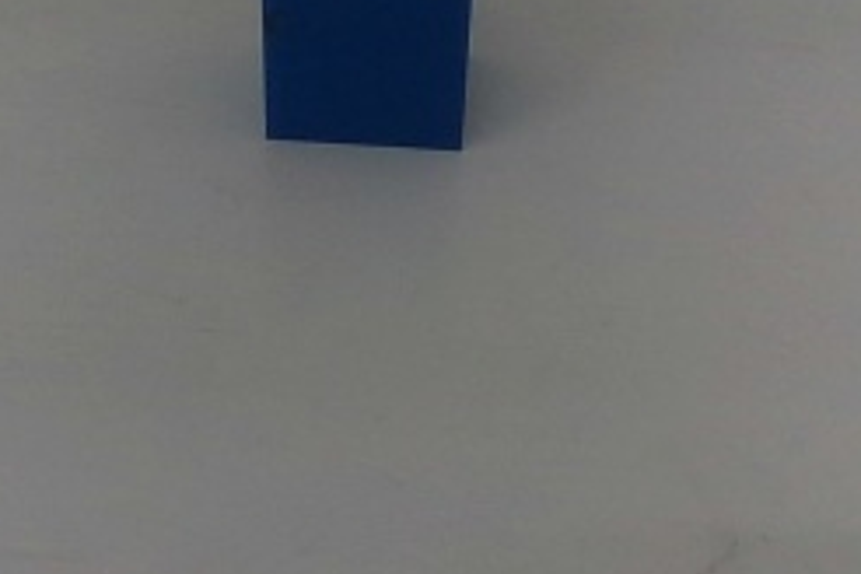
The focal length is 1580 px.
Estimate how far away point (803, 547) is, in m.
0.31
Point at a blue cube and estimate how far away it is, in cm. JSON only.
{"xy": [369, 1], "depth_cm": 38.4}
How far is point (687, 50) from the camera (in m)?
0.47
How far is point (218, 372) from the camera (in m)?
0.35
